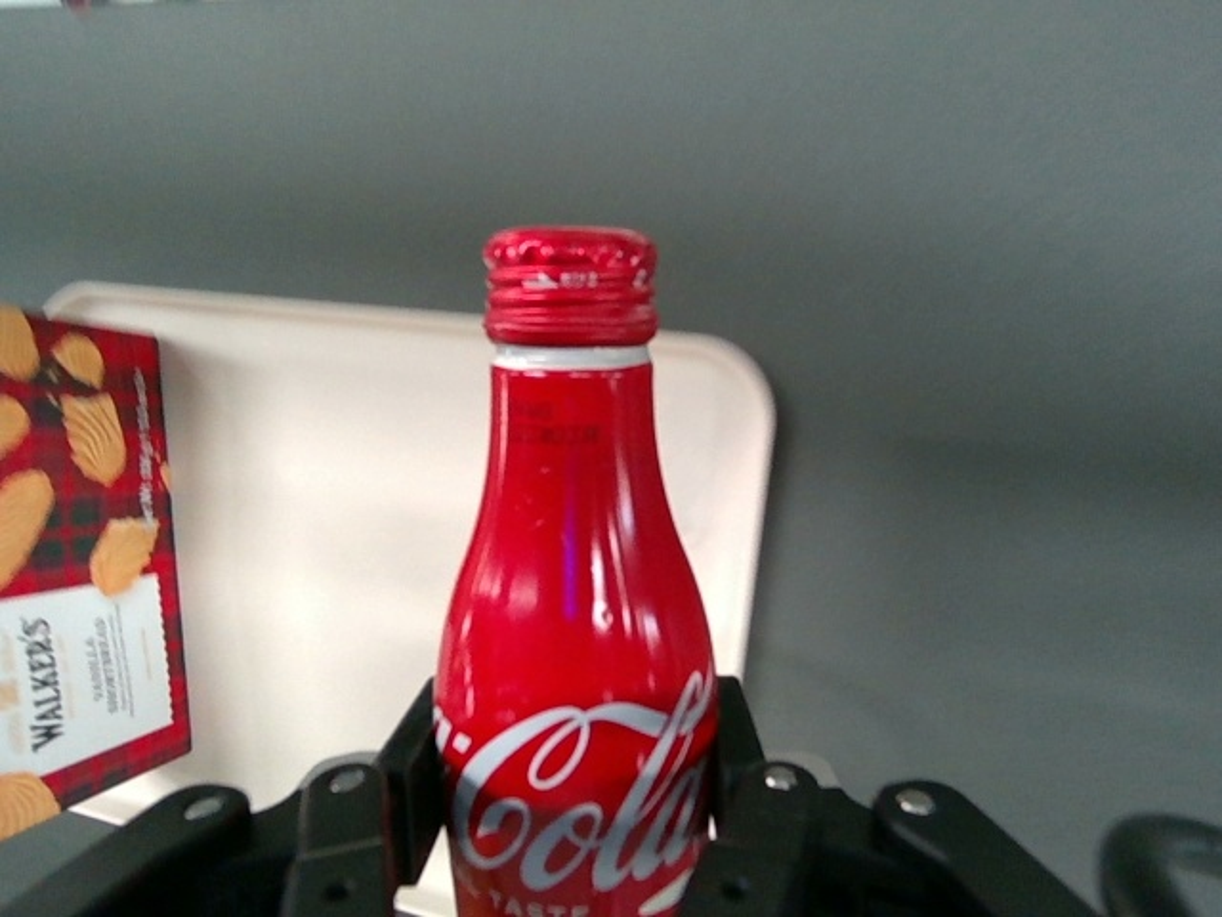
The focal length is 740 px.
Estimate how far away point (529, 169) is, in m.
0.325
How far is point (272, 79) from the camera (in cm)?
35.2
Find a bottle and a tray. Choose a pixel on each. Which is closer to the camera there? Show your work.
Bottle: at (575, 688), depth ≈ 10.9 cm
Tray: at (329, 421), depth ≈ 34.6 cm
Comparison: 10.9 < 34.6
Closer: bottle
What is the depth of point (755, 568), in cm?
30.4
